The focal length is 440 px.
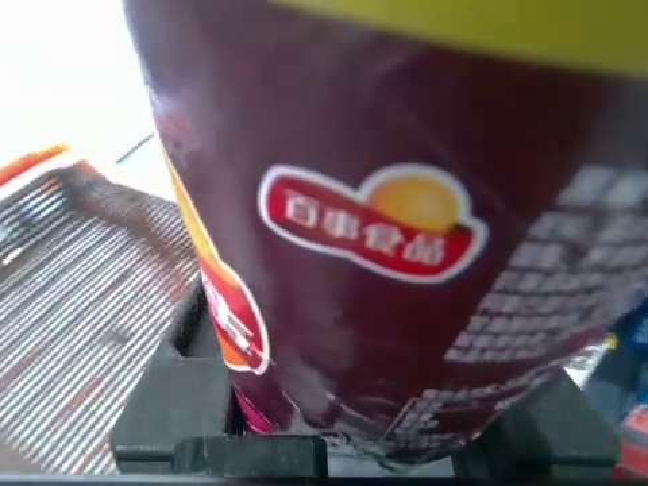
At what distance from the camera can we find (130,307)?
0.535 meters

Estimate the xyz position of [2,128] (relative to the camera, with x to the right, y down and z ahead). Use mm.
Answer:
(-1007, -357, 1309)

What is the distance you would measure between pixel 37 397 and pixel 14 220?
0.269 metres

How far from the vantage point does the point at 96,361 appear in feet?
1.601

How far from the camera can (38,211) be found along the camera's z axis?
61.2 cm

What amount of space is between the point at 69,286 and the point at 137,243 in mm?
101

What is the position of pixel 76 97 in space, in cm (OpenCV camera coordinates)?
(-88.2, -51.6, 151.0)

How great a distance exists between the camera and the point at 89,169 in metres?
0.652

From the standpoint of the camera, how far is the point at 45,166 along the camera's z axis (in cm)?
62.0

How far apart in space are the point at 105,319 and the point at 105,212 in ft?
0.583

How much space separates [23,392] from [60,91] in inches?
53.79

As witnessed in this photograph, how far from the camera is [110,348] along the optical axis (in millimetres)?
499

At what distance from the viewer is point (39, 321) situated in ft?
1.693

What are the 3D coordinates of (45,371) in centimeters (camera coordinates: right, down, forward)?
(-31.7, 14.7, 47.6)

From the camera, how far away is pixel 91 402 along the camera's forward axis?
18.08 inches

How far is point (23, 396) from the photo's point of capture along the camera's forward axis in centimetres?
45.8

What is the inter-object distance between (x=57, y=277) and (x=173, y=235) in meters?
0.158

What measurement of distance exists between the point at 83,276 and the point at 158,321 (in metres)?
0.132
